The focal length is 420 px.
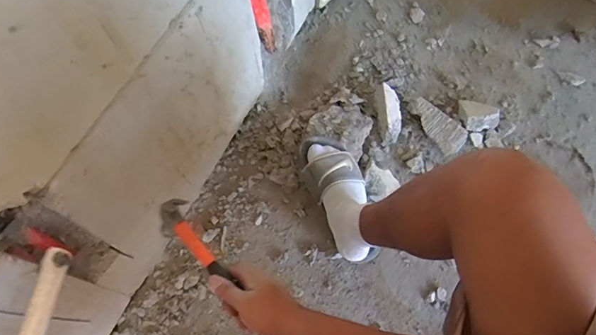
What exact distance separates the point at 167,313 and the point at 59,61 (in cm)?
49.4

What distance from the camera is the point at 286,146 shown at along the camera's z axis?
35.04 inches

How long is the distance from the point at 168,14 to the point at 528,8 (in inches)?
35.70

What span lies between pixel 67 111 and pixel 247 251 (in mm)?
432

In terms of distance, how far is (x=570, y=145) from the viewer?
34.23 inches

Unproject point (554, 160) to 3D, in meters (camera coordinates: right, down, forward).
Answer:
(0.557, -0.015, 0.875)

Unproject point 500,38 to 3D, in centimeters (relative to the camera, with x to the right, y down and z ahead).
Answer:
(49.3, -31.1, 99.8)

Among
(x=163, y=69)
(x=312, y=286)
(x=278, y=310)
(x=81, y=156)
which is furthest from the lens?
(x=312, y=286)

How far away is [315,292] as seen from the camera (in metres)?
0.769

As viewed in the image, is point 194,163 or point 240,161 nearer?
point 194,163

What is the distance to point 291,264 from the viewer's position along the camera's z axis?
31.25 inches

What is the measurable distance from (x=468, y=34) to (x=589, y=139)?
0.364m

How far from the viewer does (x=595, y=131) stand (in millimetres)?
875

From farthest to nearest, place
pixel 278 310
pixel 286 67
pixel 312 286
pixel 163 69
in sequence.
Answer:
pixel 286 67, pixel 312 286, pixel 163 69, pixel 278 310

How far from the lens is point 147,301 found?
778mm

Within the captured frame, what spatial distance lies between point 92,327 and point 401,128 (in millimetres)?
681

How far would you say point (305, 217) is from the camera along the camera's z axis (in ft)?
2.722

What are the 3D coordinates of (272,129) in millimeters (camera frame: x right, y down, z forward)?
(-53, -81, 905)

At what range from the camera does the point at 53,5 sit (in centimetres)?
41.3

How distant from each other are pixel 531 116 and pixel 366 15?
1.494 feet

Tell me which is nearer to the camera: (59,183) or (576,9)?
(59,183)

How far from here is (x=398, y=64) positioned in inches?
38.29

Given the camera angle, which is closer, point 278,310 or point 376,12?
point 278,310
